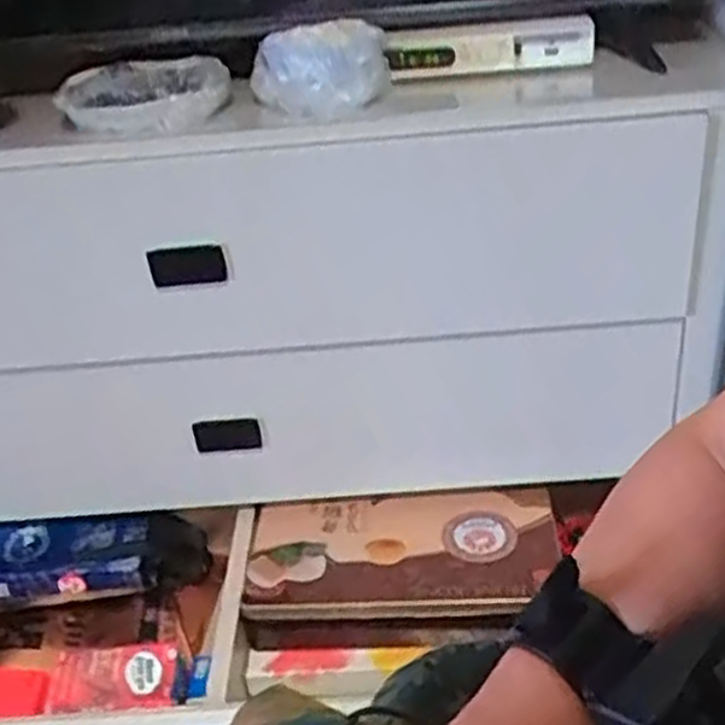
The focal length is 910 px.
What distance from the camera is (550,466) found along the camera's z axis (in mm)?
1029

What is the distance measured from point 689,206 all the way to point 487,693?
0.642 meters

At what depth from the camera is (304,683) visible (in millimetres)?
925

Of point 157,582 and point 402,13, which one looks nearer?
point 402,13

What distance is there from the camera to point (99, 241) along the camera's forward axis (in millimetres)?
927

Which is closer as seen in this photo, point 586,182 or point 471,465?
point 586,182

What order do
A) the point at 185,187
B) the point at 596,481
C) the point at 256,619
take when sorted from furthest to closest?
the point at 596,481 → the point at 256,619 → the point at 185,187

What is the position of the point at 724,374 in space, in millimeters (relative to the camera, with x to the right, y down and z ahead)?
(373, 12, 929)

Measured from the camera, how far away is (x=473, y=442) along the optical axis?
39.44 inches

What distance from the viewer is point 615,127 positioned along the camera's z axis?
34.00 inches

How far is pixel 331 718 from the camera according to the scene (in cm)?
52.3

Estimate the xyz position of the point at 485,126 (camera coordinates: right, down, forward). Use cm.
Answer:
(11.8, -22.7, 88.4)

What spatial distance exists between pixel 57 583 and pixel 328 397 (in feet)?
1.234

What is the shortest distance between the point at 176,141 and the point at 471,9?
318 mm

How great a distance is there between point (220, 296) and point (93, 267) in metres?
0.160

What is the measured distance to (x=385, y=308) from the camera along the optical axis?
93.3 centimetres

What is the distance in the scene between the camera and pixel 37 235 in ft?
3.162

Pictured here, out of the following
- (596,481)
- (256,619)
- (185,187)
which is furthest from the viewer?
(596,481)

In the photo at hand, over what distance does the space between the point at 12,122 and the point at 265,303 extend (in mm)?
311

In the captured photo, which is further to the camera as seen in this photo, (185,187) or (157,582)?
(157,582)

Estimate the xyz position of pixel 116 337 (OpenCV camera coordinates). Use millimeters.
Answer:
(-267, -27, 1006)

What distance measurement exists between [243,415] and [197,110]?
0.340 meters

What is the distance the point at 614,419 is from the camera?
3.268ft
